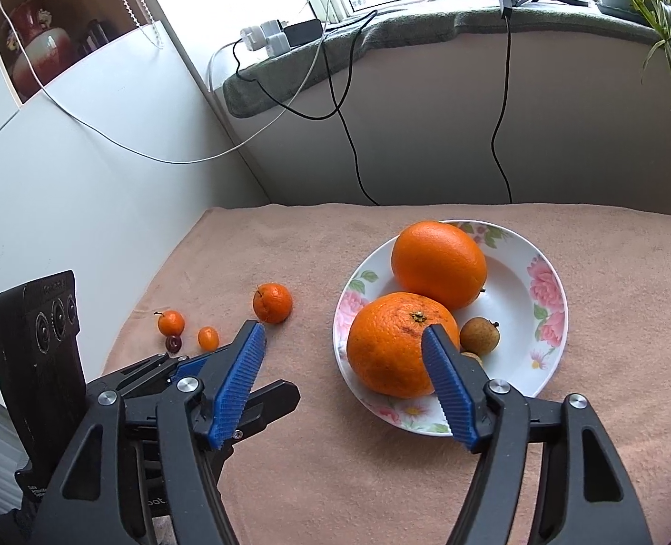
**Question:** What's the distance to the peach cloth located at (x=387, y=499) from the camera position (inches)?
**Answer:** 6.0

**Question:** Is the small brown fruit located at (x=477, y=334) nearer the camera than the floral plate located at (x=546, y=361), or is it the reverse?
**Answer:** floral plate

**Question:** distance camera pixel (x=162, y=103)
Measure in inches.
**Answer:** 15.2

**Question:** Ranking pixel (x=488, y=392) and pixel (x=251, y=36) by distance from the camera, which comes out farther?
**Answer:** pixel (x=251, y=36)

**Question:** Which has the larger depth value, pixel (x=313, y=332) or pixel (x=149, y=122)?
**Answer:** pixel (x=149, y=122)

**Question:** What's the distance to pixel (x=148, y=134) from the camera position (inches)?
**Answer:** 15.0

